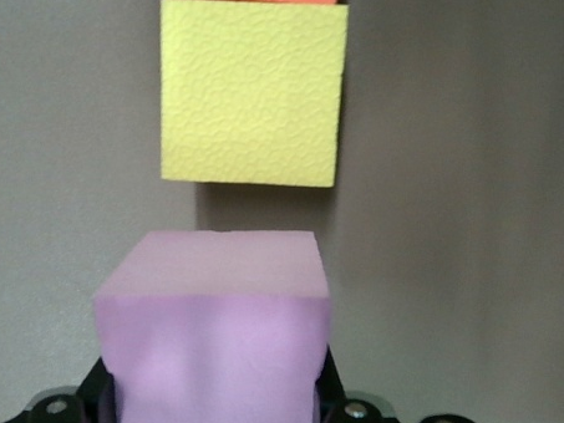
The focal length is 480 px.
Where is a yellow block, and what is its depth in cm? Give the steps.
Position in the image: (252, 70)
Opposite edges: (247, 182), (254, 3)
Apparent span = √((254 - 247)² + (182 - 3)²) = 179 px
Real span ≈ 5.9 cm
Distance from the camera = focal length · real span / apparent span = 480 · 5.9 / 179 = 15.8 cm
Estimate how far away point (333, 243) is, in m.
0.246
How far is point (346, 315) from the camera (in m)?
0.258
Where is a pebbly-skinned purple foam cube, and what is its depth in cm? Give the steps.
Position in the image: (213, 321)
Opposite edges: (103, 360), (323, 360)
Apparent span = 323 - 103 = 220 px
Real span ≈ 5.8 cm
Distance from the camera = focal length · real span / apparent span = 480 · 5.8 / 220 = 12.7 cm
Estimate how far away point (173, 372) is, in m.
0.127
